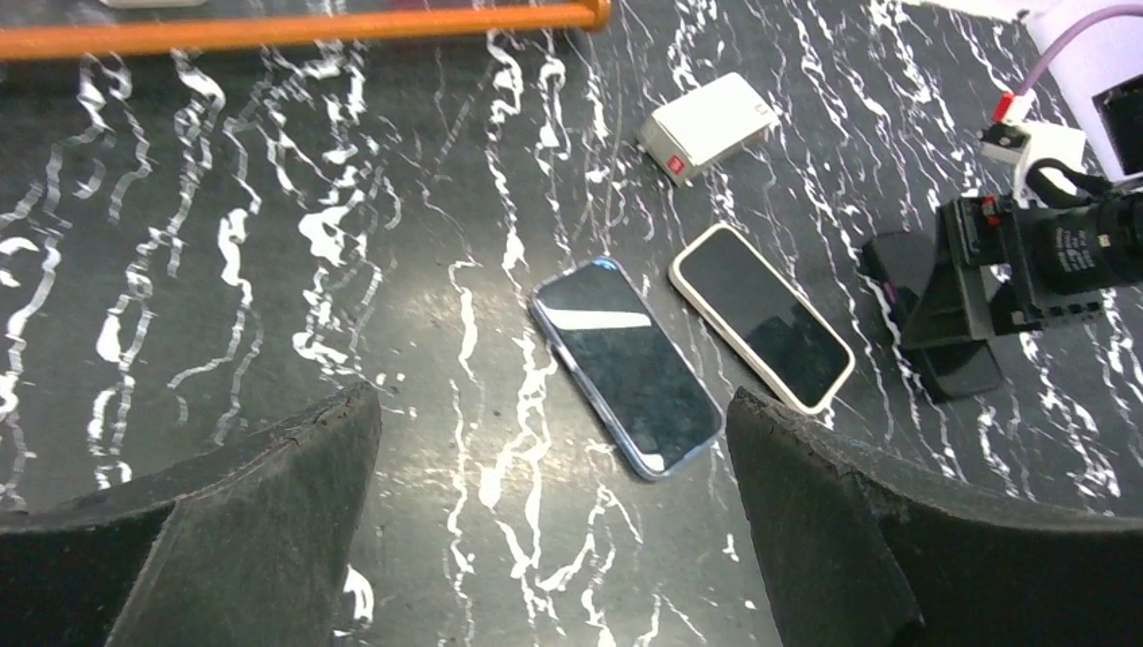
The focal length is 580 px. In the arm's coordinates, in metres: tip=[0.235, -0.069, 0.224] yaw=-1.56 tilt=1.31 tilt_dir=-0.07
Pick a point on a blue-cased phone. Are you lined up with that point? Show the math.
Blue-cased phone: at (623, 367)
Where the gripper would land if it went straight down: (450, 504)
Offset right in the image ≈ 0.105 m
Offset up in the image ≈ 0.090 m
Image right, in the arm's axes = (cos(yaw), sin(yaw)) = (cos(-1.56), sin(-1.56)) = (0.011, -1.000)
Image up, in the arm's axes = (-sin(yaw), cos(yaw)) = (1.000, 0.011)
Move = offset right × image right + offset up × image up = 0.105 × (0.011, -1.000) + 0.090 × (1.000, 0.011) = (0.091, -0.104) m
Goal = tip + move = (0.235, -0.069) + (0.091, -0.104) = (0.326, -0.173) m
Length of the move = √(0.091² + (-0.104)²) = 0.138 m
Lined up (within 0.02 m)? 0.138 ≥ 0.02, so no
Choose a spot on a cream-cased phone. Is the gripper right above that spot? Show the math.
Cream-cased phone: at (762, 318)
Where the gripper would land if it went straight down: (450, 504)
Offset right in the image ≈ 0.217 m
Offset up in the image ≈ 0.139 m
Image right, in the arm's axes = (cos(yaw), sin(yaw)) = (cos(-1.56), sin(-1.56)) = (0.011, -1.000)
Image up, in the arm's axes = (-sin(yaw), cos(yaw)) = (1.000, 0.011)
Move = offset right × image right + offset up × image up = 0.217 × (0.011, -1.000) + 0.139 × (1.000, 0.011) = (0.141, -0.215) m
Goal = tip + move = (0.235, -0.069) + (0.141, -0.215) = (0.376, -0.284) m
Length of the move = √(0.141² + (-0.215)²) = 0.257 m
Lined up (within 0.02 m)? 0.257 ≥ 0.02, so no
